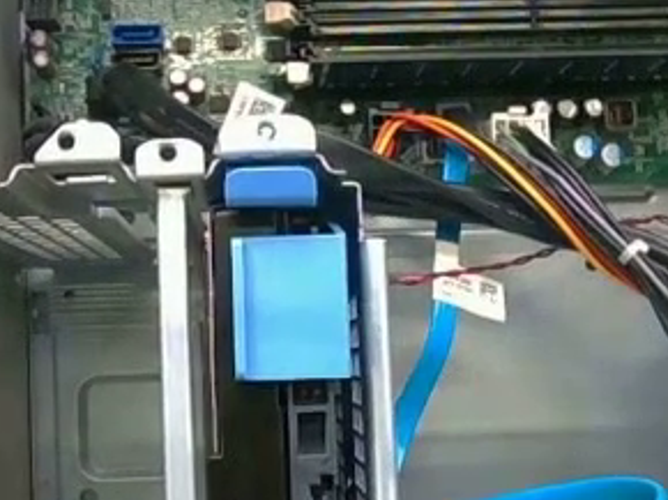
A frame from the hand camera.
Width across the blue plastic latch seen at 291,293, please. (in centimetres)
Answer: 2.1 cm
